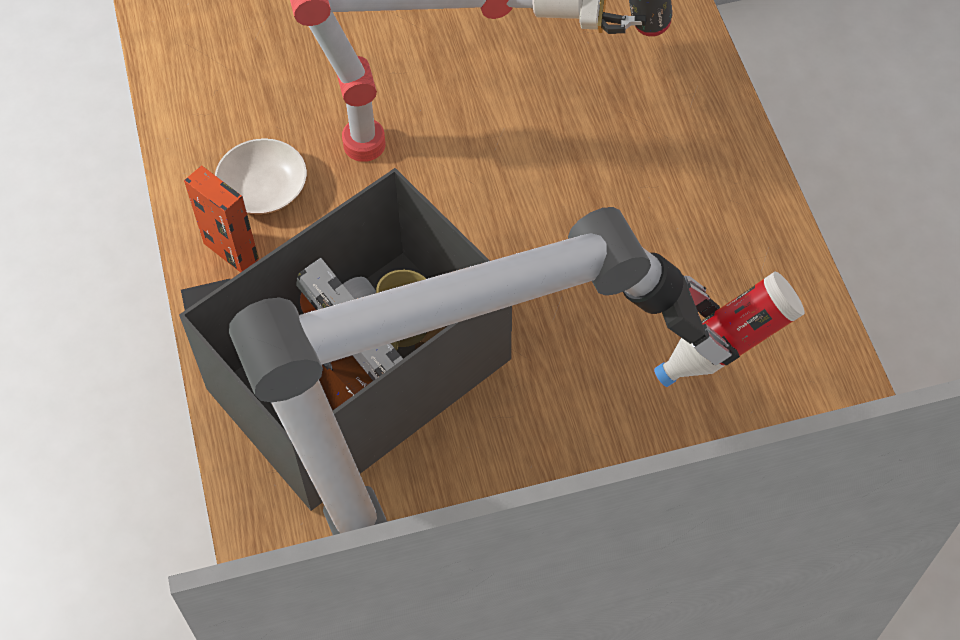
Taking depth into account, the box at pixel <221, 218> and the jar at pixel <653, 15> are 73 cm apart.
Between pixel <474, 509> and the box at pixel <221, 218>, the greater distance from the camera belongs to the box at pixel <221, 218>.
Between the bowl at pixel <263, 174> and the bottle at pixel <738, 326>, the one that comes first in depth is the bottle.
